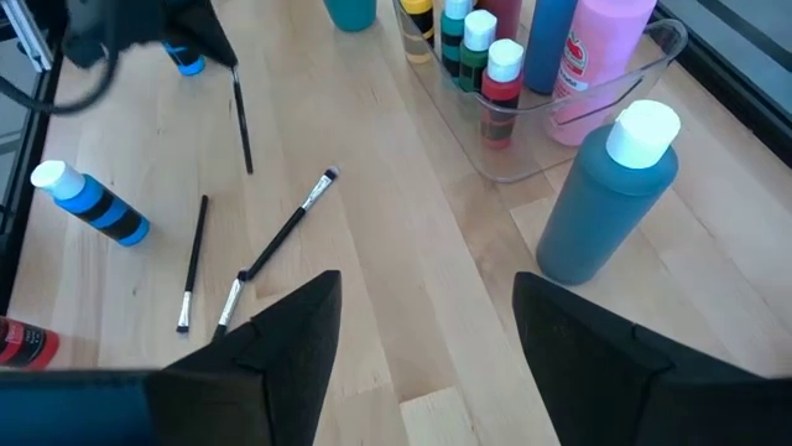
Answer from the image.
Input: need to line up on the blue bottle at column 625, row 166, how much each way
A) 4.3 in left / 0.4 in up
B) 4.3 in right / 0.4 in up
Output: B
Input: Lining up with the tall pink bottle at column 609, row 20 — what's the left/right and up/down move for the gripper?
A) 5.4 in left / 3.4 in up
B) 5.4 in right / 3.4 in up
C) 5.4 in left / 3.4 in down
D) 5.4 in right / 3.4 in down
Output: B
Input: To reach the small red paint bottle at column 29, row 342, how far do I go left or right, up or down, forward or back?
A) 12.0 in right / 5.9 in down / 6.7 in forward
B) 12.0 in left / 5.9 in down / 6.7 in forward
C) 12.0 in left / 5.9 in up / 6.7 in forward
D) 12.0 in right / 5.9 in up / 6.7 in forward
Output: B
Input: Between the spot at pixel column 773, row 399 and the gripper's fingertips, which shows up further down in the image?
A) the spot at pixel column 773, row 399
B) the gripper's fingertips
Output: A
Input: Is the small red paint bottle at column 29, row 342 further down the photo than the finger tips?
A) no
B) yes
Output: B
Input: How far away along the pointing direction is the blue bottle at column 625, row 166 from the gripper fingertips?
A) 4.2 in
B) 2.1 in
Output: A
